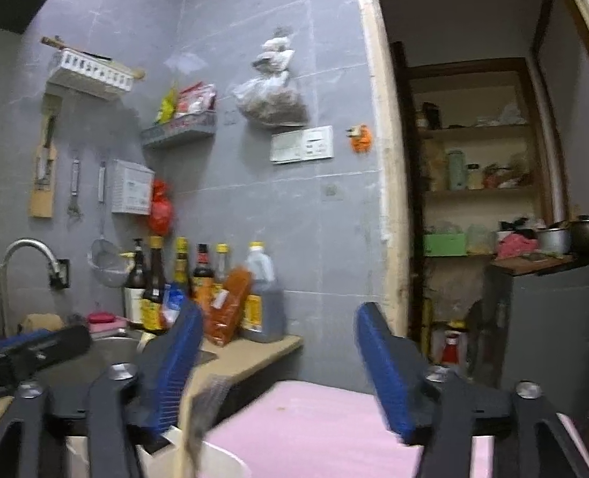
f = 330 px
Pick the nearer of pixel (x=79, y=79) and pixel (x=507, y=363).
pixel (x=79, y=79)
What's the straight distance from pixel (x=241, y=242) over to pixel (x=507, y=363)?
0.988 m
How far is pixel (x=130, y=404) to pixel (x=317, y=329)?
0.790 m
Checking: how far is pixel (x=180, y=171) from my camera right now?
1.055 m
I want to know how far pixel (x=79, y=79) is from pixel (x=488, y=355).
1.744 m
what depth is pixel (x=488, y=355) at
1.151 m
